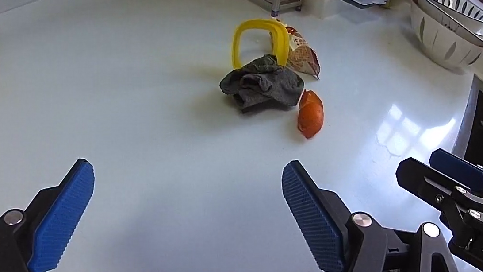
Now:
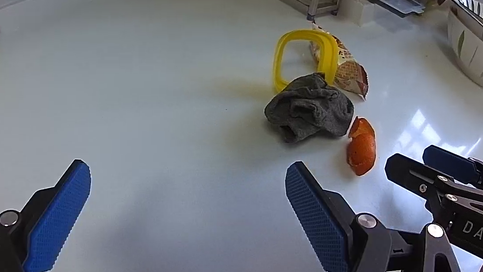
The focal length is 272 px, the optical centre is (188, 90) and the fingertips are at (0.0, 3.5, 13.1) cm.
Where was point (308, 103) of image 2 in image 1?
[255, 76]
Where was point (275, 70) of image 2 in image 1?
[233, 55]
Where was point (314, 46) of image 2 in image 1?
[271, 36]
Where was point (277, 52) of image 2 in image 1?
[234, 39]
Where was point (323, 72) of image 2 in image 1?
[274, 54]
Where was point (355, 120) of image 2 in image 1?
[304, 93]
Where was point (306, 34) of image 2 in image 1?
[261, 23]
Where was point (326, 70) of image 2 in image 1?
[279, 53]
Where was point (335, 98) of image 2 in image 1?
[280, 72]
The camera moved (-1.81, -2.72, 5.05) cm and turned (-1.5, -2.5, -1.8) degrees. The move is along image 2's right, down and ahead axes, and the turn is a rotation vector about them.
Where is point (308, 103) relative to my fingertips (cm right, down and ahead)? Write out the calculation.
In image 1: (255, 76)
Lens distortion: too large to triangulate
Estimated depth ≈ 18.9 cm
Right of the camera ≈ 8.9 cm
Down from the camera ≈ 1.0 cm
From the fingertips = (right, down, depth) - fingertips = (8.9, 1.0, 18.9) - (0.0, 3.5, 13.1) = (8.9, -2.5, 5.8) cm
Is that point where the fingertips would close? no
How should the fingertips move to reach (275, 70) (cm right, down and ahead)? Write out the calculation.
In image 1: (233, 55)
Lens distortion: too large to triangulate
Estimated depth ≈ 24.9 cm
Right of the camera ≈ 8.3 cm
Down from the camera ≈ -1.8 cm
From the fingertips = (right, down, depth) - fingertips = (8.3, -1.8, 24.9) - (0.0, 3.5, 13.1) = (8.3, -5.3, 11.8) cm
Is that point where the fingertips would close? no
